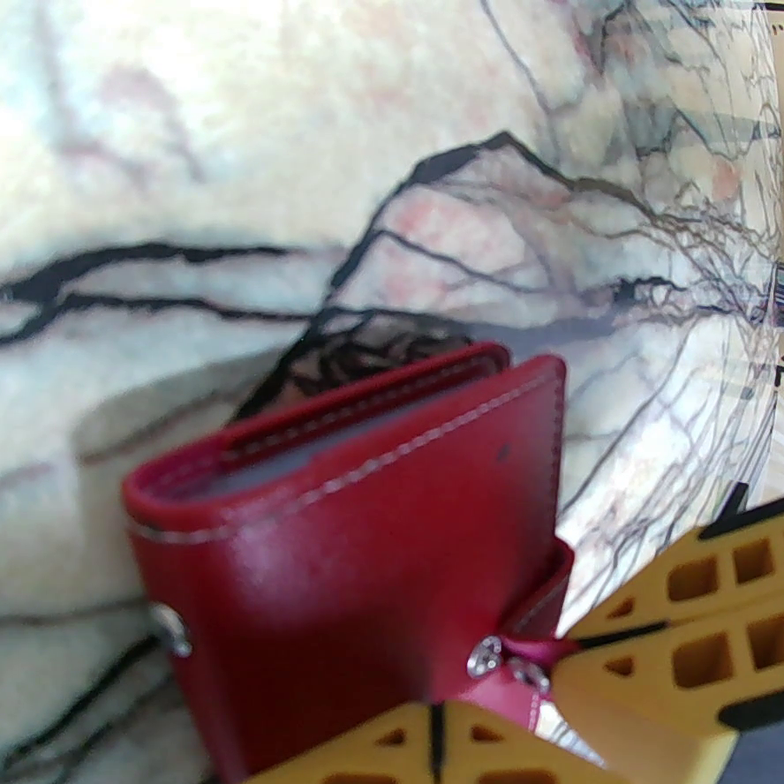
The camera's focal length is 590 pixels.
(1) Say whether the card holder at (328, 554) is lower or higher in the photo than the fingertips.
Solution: Higher.
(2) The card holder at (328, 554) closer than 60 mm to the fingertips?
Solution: Yep.
